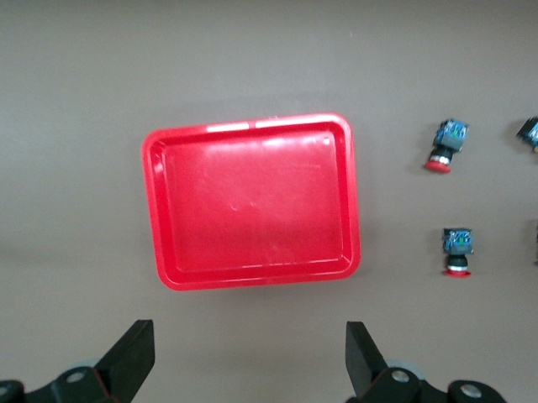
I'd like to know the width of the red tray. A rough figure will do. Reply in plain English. Measured across, the red tray comes to 33 centimetres.
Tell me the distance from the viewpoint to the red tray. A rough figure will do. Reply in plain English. The z-distance from the camera to the red tray is 54 centimetres.
